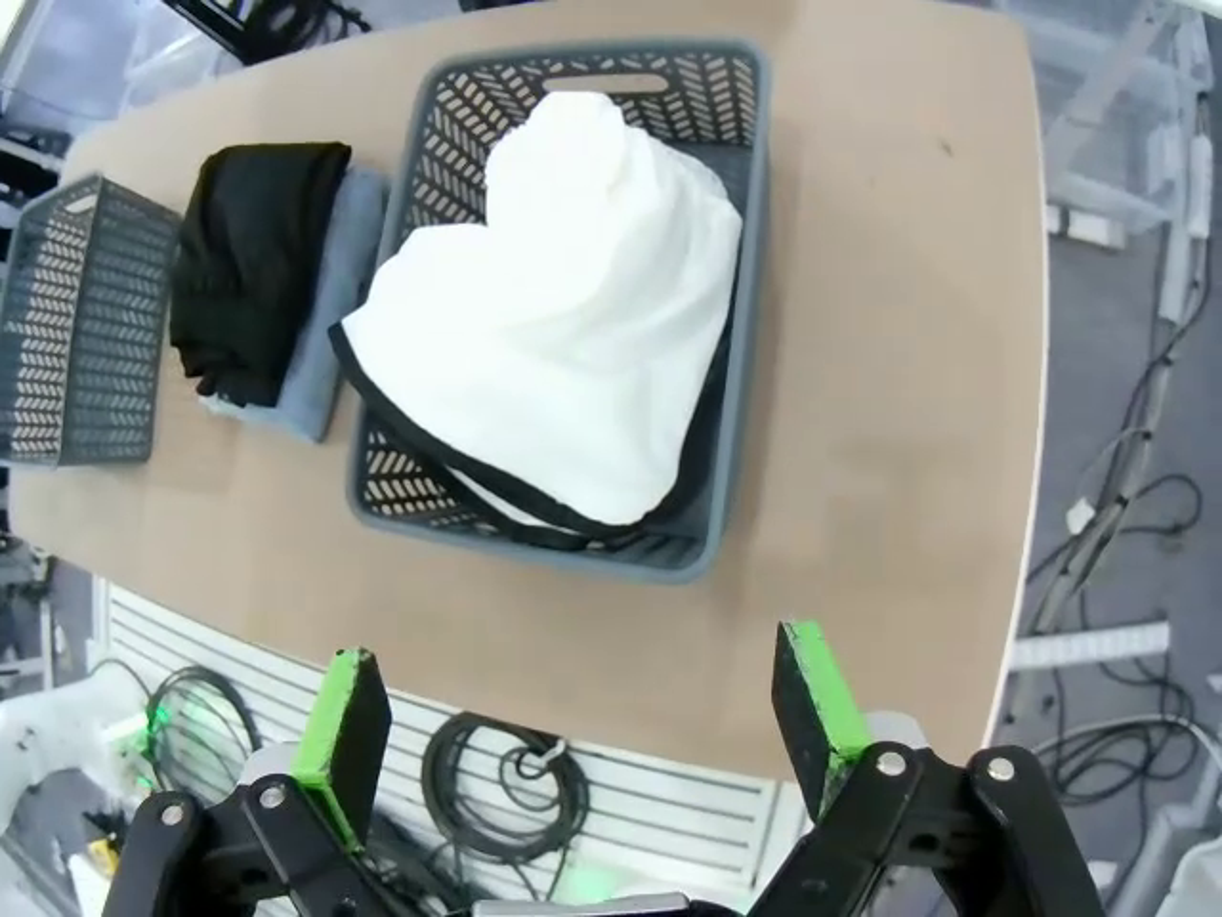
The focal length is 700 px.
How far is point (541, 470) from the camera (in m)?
0.35
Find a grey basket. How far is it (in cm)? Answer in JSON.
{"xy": [90, 256], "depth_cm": 51.4}
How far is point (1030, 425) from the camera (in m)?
0.40
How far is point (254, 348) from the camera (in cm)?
48.0
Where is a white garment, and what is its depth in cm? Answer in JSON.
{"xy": [545, 335], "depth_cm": 33.5}
